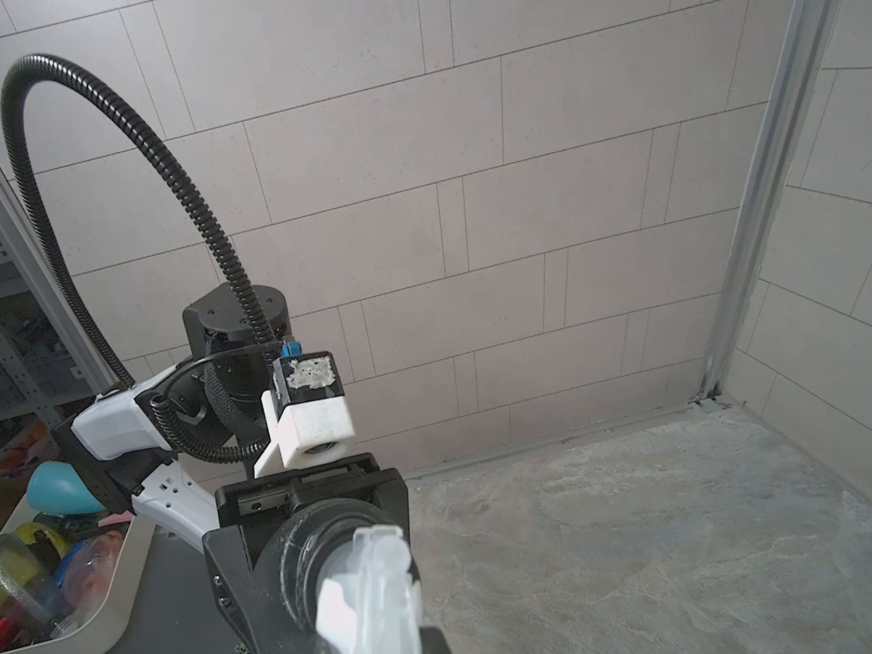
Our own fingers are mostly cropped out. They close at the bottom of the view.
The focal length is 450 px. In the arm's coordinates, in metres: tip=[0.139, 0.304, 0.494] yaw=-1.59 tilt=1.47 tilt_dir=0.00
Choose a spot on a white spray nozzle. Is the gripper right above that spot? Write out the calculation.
White spray nozzle: at (375, 620)
Spot straight below the gripper: (375, 651)
Error right in the image ≈ 0.002 m
Error up in the image ≈ -0.002 m
Image right, in the arm's axes = (cos(yaw), sin(yaw)) = (cos(-1.59), sin(-1.59)) = (-0.019, -1.000)
Image up, in the arm's axes = (-sin(yaw), cos(yaw)) = (1.000, -0.019)
Move = error right × image right + error up × image up = 0.002 × (-0.019, -1.000) + (-0.002) × (1.000, -0.019) = (-0.002, -0.002) m
Target = tip + move = (0.139, 0.304) + (-0.002, -0.002) = (0.137, 0.302) m
Distance to move = √((-0.002)² + (-0.002)²) = 0.003 m
Lined up (within 0.02 m)? 0.003 < 0.02, so yes
